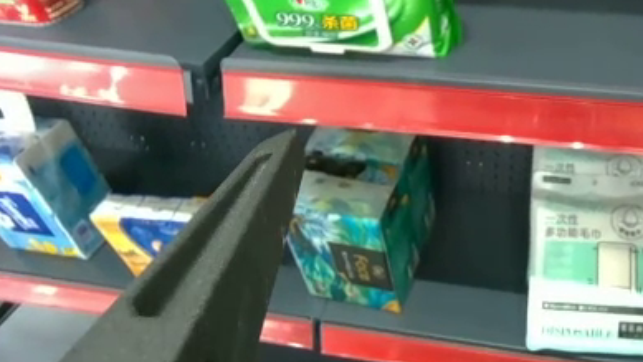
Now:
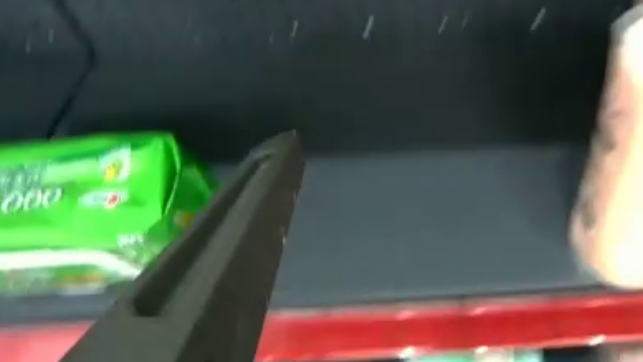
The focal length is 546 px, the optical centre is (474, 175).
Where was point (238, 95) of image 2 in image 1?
out of view
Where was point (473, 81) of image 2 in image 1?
out of view
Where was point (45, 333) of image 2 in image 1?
[296, 73]
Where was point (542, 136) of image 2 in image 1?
out of view
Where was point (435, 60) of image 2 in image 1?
out of view
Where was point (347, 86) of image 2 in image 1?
out of view
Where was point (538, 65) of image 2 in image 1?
out of view
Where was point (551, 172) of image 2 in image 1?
out of view
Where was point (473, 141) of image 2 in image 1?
out of view
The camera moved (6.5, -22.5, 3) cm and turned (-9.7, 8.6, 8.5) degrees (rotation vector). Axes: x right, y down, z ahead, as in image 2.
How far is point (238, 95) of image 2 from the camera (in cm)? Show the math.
Match in image 1: out of view, so can't triangulate
Estimated depth ~ 48.5 cm
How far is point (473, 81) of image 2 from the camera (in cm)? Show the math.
Match in image 1: out of view, so can't triangulate
Estimated depth ~ 49.6 cm
